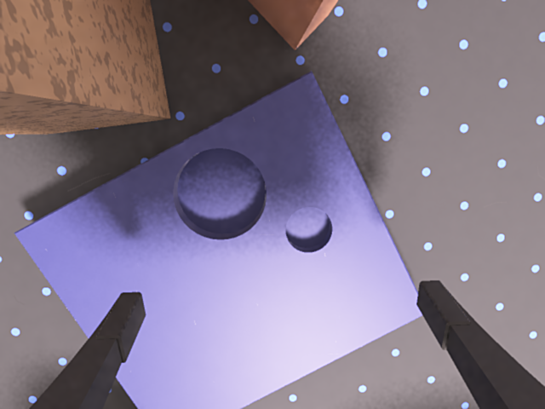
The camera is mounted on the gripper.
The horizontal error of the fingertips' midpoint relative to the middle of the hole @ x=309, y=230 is 0.7 inches.
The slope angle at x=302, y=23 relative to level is 90°.
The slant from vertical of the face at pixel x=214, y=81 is 90°.
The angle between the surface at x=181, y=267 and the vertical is 90°.
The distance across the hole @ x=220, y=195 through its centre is 1.2 inches.
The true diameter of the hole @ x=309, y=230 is 0.6 inches.
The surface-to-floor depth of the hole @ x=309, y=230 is 0.2 inches.
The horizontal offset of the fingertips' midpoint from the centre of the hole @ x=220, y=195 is 1.2 inches.
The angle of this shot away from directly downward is 11°.
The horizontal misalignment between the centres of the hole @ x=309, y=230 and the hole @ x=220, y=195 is 1.3 inches.
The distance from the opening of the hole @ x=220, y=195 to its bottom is 0.3 inches.
